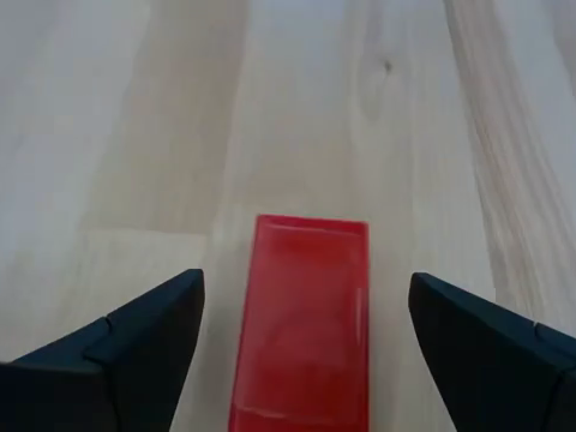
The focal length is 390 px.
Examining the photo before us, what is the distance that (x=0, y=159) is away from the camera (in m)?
0.145

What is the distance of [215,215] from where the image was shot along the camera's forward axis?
137mm

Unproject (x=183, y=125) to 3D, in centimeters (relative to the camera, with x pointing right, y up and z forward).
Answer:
(-4.2, 3.6, 15.4)

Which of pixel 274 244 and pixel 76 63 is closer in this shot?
pixel 274 244

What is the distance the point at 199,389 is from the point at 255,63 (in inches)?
5.23

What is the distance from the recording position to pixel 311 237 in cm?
11.7

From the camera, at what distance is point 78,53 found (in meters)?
0.172

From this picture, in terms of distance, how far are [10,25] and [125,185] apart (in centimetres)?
11.5

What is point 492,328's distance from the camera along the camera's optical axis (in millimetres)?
73

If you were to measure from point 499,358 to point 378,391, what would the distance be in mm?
50

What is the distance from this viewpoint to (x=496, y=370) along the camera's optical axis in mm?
72

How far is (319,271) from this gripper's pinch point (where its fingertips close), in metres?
0.006

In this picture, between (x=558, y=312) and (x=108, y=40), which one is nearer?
(x=558, y=312)

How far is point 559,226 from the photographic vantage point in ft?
0.459

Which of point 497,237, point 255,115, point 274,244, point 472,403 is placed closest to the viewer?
point 472,403

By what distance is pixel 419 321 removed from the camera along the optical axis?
10.1cm

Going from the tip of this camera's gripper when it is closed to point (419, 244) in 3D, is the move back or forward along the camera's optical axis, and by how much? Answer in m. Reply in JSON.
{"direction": "forward", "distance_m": 0.025}

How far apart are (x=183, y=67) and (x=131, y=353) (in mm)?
139

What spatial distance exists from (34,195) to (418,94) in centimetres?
15.7

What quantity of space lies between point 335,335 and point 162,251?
0.064m

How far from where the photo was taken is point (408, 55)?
176mm

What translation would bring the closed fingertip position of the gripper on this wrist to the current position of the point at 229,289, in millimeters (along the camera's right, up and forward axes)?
(-23, -4, 15)

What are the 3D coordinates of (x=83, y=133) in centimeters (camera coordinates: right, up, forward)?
(-8.2, 3.3, 15.1)

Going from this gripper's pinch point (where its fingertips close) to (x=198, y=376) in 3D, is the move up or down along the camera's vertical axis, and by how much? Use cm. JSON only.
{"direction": "down", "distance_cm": 2.7}

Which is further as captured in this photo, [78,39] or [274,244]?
[78,39]

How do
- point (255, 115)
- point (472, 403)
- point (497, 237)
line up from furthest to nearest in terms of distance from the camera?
point (255, 115) → point (497, 237) → point (472, 403)

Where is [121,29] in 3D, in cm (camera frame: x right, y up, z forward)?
(-7.9, 8.8, 17.9)
